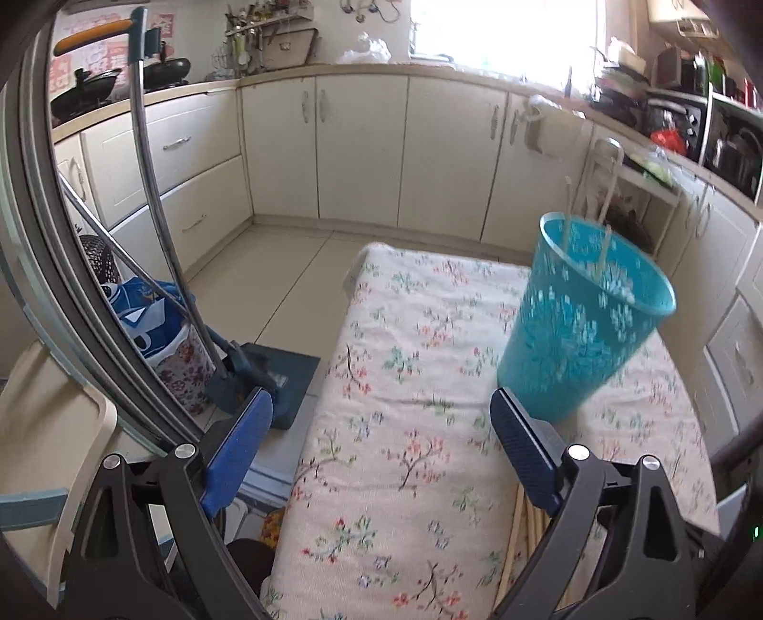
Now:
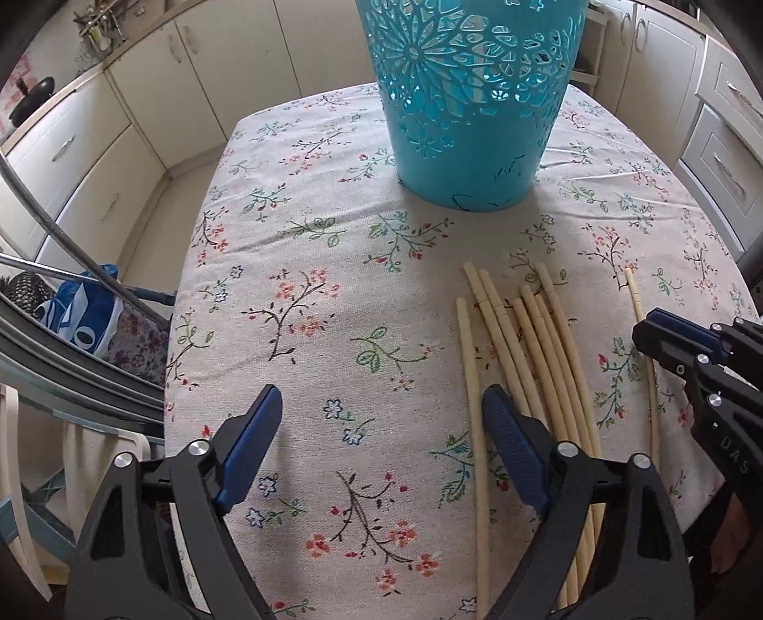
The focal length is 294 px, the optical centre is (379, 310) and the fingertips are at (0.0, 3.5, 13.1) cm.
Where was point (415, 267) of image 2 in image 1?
[496, 455]
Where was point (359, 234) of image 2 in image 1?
[467, 421]
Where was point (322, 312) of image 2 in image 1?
[438, 469]
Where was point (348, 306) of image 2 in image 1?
[453, 470]
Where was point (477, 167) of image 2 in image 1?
[553, 403]
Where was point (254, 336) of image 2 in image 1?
[389, 471]
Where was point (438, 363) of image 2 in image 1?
[496, 512]
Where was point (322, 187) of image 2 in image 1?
[445, 370]
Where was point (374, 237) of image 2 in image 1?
[476, 426]
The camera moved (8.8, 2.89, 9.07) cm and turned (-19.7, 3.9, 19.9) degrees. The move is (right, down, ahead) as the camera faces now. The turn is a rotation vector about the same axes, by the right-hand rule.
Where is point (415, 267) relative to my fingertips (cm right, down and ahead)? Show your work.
In image 1: (496, 455)
Lens distortion: too large to triangulate
Estimated depth ≈ 15.6 cm
Right of the camera = (x - centre x) * depth / focal length = (415 - 379) * 15.6 / 294 = 1.9 cm
Down from the camera = (y - centre y) * depth / focal length = (267 - 310) * 15.6 / 294 = -2.3 cm
Offset = (right, down, depth) - fingertips = (1.9, -2.3, 15.6) - (0.0, 3.5, 13.1) = (1.9, -5.8, 2.5) cm
Between the fingers? no
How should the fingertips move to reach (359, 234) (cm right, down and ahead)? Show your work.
In image 1: (467, 421)
Lens distortion: too large to triangulate
Estimated depth ≈ 17.1 cm
Right of the camera = (x - centre x) * depth / focal length = (359 - 379) * 17.1 / 294 = -1.2 cm
Down from the camera = (y - centre y) * depth / focal length = (234 - 310) * 17.1 / 294 = -4.4 cm
Offset = (right, down, depth) - fingertips = (-1.2, -4.4, 17.1) - (0.0, 3.5, 13.1) = (-1.2, -7.9, 4.0) cm
Between the fingers? no
